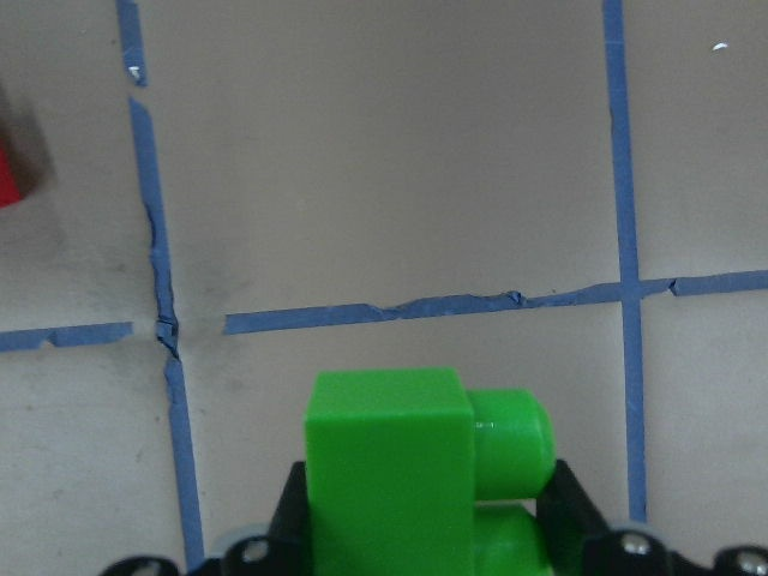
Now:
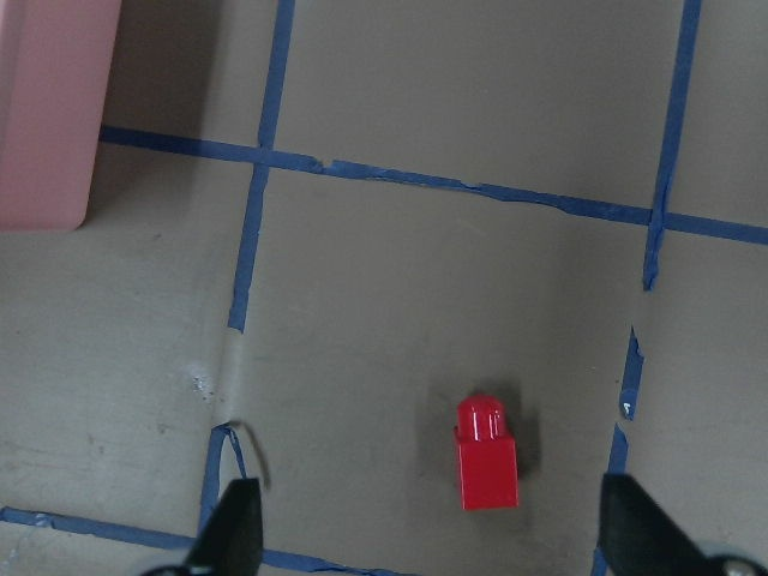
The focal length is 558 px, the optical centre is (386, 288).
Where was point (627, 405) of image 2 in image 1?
[134, 68]
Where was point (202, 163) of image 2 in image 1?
out of view
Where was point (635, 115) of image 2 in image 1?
out of view
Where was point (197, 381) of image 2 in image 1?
out of view
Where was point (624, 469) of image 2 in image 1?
[156, 148]
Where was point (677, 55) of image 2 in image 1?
out of view
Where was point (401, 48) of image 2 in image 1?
out of view
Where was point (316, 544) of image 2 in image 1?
out of view
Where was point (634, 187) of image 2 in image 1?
out of view
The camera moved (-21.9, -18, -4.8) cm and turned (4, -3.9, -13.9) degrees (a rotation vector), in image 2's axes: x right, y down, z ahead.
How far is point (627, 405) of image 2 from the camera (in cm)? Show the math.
Same point in image 1: (134, 68)
Lens distortion: small
Without the rotation = (134, 68) rotated by (-4, 3.9, 13.9) degrees = (236, 70)
Disparity in x = 236 − 627 = -391 px
Pixels from centre = 236 − 386 = -150 px
Depth = (focal length × move right − pixels from centre × move ahead) ÷ disparity = (558 × (-21.9) − (-150) × (-4.8)) ÷ (-391) = (-12220.2 − 720) ÷ (-391) = -12940.2 ÷ (-391) = 33.1 cm
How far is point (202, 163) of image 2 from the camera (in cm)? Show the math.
Same point in image 1: out of view, so can't triangulate
Depth by eye ≈ 33.4 cm
